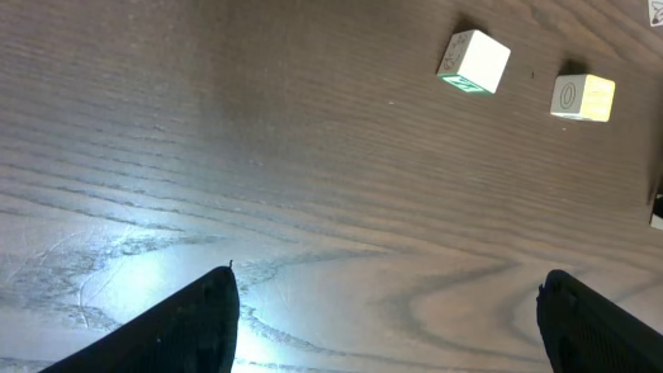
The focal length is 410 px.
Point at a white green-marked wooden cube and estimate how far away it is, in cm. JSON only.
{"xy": [476, 57], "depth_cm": 25.1}
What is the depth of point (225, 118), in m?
0.229
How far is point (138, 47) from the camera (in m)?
0.209
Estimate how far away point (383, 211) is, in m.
0.274
